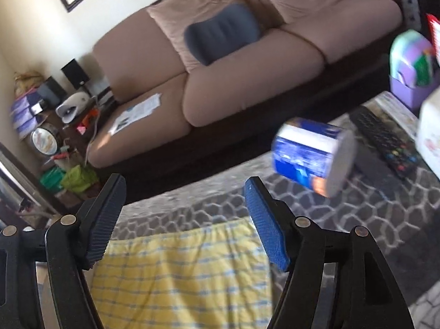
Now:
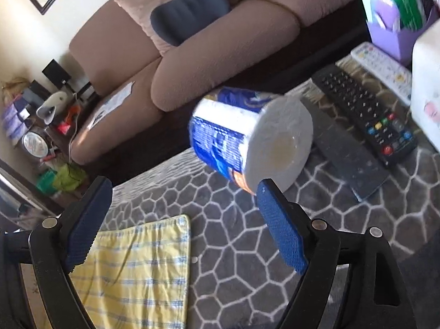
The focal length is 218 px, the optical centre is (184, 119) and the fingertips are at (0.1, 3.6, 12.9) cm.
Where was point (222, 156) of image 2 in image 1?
[308, 167]
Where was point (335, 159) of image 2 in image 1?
[368, 173]
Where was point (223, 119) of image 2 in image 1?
[308, 141]
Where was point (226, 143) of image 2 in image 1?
[312, 158]
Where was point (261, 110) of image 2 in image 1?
[337, 137]
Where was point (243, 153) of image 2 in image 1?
[327, 166]
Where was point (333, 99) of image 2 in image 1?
[364, 132]
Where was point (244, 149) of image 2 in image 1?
[328, 163]
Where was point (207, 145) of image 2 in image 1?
[292, 159]
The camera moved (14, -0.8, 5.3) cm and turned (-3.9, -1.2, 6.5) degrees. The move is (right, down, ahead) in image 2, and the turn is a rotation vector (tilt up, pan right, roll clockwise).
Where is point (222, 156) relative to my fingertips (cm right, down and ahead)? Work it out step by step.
In image 1: (308, 167)
Lens distortion: too large to triangulate
Depth ≈ 20.2 cm
Right of the camera = (x - centre x) · depth / focal length = (222 - 184) · 20.2 / 218 = 3.5 cm
Down from the camera = (y - centre y) · depth / focal length = (156 - 119) · 20.2 / 218 = 3.4 cm
Offset = (right, down, depth) - fingertips = (3.5, 3.4, 20.2) - (0.1, 3.6, 12.9) = (3.4, -0.2, 7.3) cm
Would closing now pinch that exact spot? no
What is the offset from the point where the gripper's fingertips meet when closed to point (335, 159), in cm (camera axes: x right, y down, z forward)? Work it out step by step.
In image 1: (368, 173)
Lens distortion: too large to triangulate
Depth ≈ 18.5 cm
Right of the camera ≈ 15.8 cm
Down from the camera ≈ 4.2 cm
Offset = (right, down, depth) - fingertips = (15.8, 4.2, 18.5) - (0.1, 3.6, 12.9) = (15.7, 0.6, 5.6) cm
Would closing now pinch that exact spot? no
